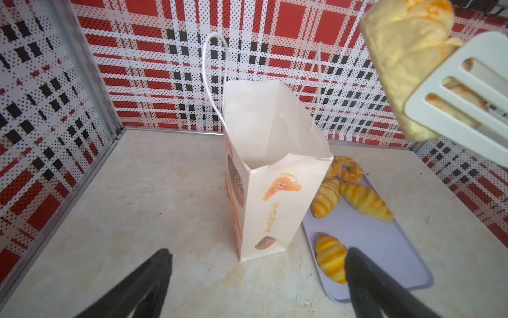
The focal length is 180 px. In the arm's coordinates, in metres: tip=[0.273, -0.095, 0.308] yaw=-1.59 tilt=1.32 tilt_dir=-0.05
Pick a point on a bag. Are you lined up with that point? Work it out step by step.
Bag: pixel (295, 141)
Going straight down, the gripper lands: below the picture
Gap right in the picture ≈ 0.083 m
Gap up in the picture ≈ 0.224 m
Picture right, in the arm's axes = (cos(yaw), sin(yaw)) = (cos(-1.59), sin(-1.59)) = (-0.019, -1.000)
Picture up, in the arm's axes = (-sin(yaw), cos(yaw)) = (1.000, -0.019)
Move = gap right × picture right + gap up × picture up = 0.083 × (-0.019, -1.000) + 0.224 × (1.000, -0.019) = (0.222, -0.087) m
Goal = tip + move = (0.273, -0.095) + (0.222, -0.087) = (0.495, -0.182) m
Length of the move = √(0.222² + (-0.087)²) = 0.238 m
Lined up (within 0.02 m)? 0.238 ≥ 0.02, so no
